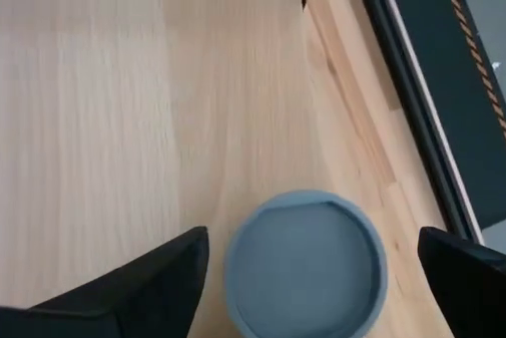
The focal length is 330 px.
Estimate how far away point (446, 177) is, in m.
0.356
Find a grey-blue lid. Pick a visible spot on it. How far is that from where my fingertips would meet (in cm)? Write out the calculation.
Where the fingertips would meet: at (319, 237), depth ~ 10.9 cm
Grey-blue lid: at (305, 267), depth ~ 12.7 cm
Forward = object depth - fingertip depth = 12.7 - 10.9 = 1.8 cm
Right of the fingertips ~ -0.4 cm
Down from the fingertips ~ 1.5 cm
Total distance = sqrt(forward**2 + right**2 + down**2) = sqrt(1.8**2 + (-0.4)**2 + 1.5**2) = 2.4 cm
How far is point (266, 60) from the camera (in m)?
0.190
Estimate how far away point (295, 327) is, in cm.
12.2
